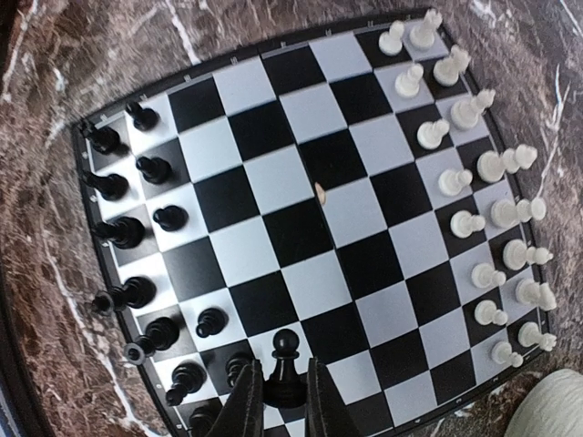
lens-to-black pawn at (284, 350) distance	0.088m
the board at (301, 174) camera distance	0.174m
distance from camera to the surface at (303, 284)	0.170m
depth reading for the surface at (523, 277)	0.167m
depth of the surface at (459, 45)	0.195m
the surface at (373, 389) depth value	0.166m
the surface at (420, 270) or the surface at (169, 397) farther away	the surface at (420, 270)
